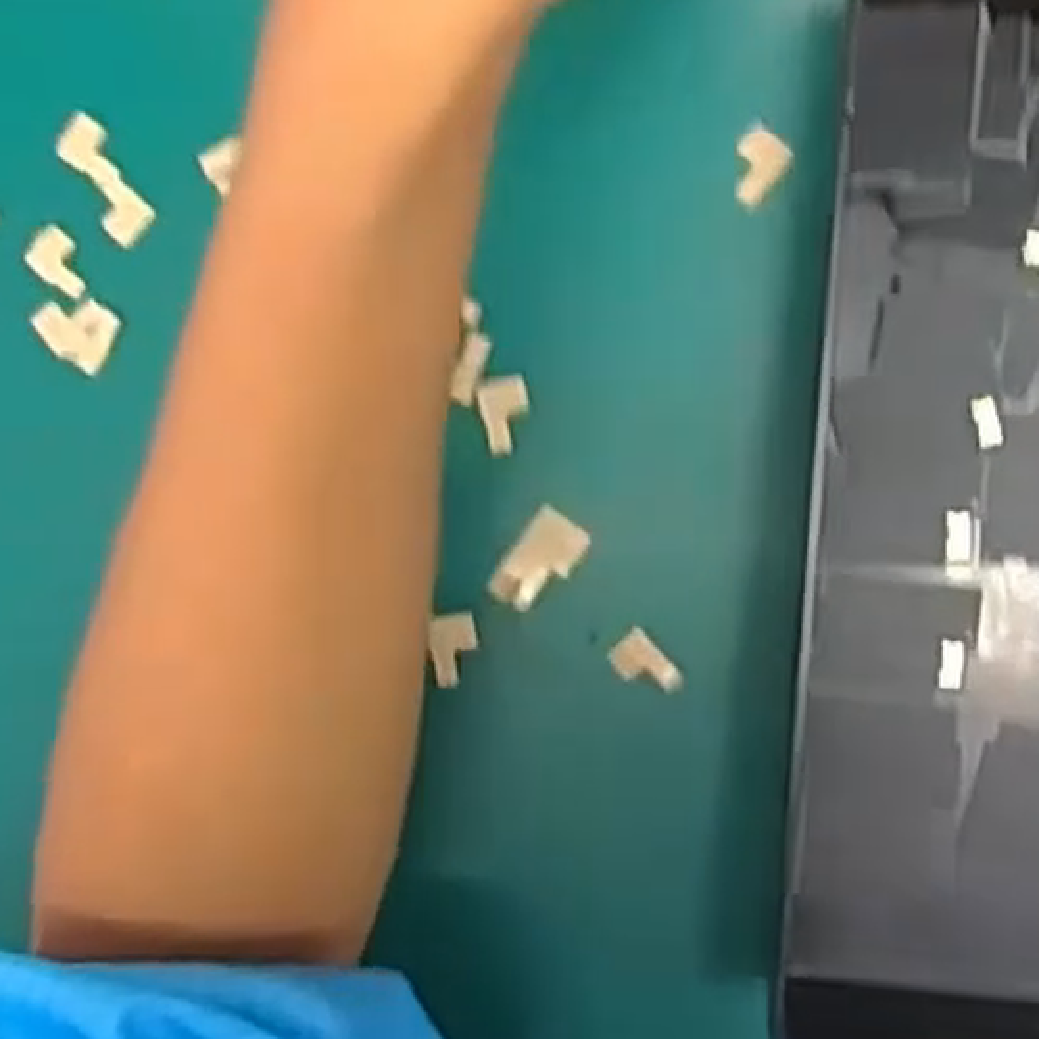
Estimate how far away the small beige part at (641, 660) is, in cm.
39.5
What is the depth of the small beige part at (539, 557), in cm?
39.8
